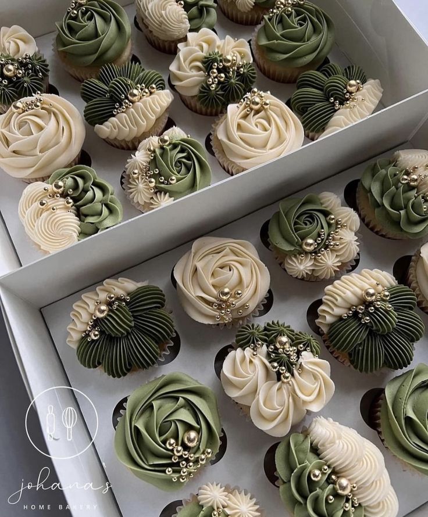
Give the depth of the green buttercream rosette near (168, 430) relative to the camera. 51 centimeters
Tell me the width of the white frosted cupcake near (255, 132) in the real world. 7 centimeters
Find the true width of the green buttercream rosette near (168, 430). 7 centimeters
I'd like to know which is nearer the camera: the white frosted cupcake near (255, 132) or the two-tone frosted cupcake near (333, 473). the two-tone frosted cupcake
